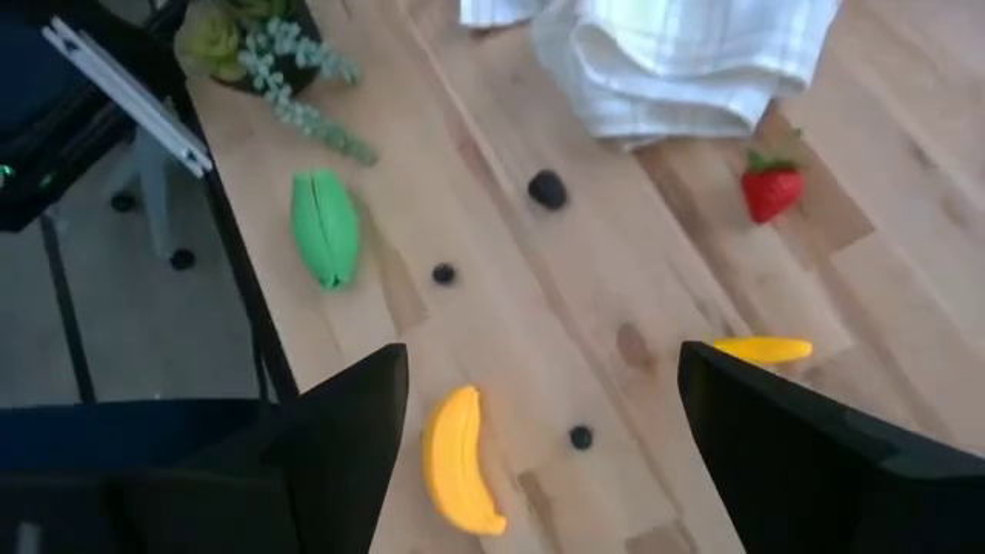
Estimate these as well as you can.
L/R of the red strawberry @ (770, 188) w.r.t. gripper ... right
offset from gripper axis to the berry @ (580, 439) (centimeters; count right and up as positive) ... [+3.9, -15.2]
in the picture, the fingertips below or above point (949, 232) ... below
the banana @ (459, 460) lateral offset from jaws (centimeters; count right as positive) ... -3.9
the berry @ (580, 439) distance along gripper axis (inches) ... 6.5
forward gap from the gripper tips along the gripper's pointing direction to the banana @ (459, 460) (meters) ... 0.163
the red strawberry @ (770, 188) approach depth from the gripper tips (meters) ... 0.183
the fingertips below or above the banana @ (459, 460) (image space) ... above
